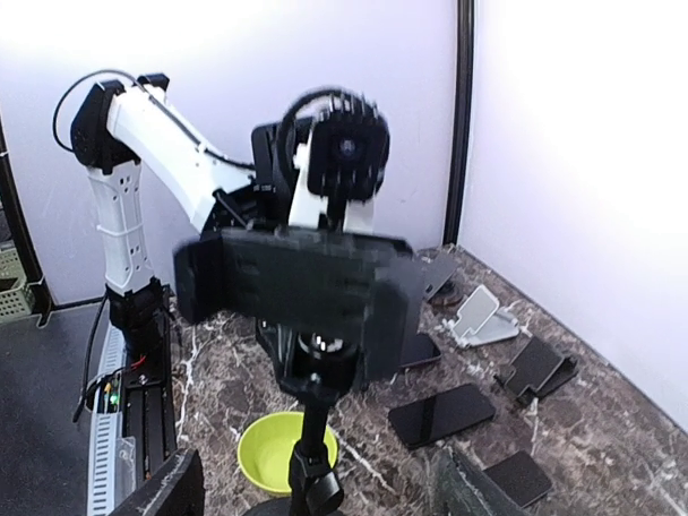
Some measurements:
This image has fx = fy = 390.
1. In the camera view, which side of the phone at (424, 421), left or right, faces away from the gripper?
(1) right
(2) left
1
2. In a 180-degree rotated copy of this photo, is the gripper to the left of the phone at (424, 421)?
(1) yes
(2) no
2
